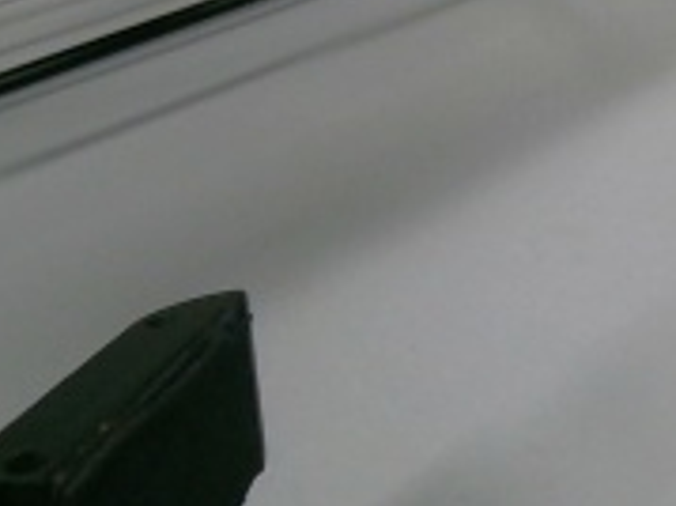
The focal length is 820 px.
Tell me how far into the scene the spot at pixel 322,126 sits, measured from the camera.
Approximately 19.9 cm
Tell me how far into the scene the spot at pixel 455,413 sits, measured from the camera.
Approximately 15.0 cm
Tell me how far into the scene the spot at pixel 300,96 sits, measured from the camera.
Approximately 20.6 cm
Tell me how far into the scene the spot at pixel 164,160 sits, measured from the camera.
Approximately 19.4 cm
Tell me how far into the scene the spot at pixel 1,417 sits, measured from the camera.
Approximately 15.8 cm
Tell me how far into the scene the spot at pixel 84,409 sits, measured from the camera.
Approximately 7.5 cm
